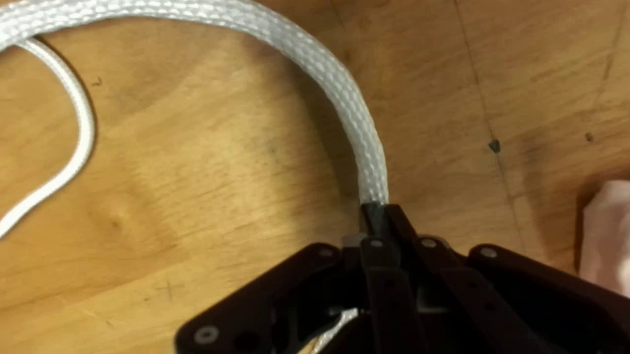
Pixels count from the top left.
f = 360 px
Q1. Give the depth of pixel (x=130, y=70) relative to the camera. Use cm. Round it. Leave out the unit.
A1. 16

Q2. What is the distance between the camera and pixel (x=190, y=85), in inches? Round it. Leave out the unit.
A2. 7

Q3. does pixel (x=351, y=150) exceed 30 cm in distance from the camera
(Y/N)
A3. N

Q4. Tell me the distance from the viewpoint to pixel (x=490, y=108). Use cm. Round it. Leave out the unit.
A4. 17

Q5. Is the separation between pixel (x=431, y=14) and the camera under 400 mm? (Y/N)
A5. Y

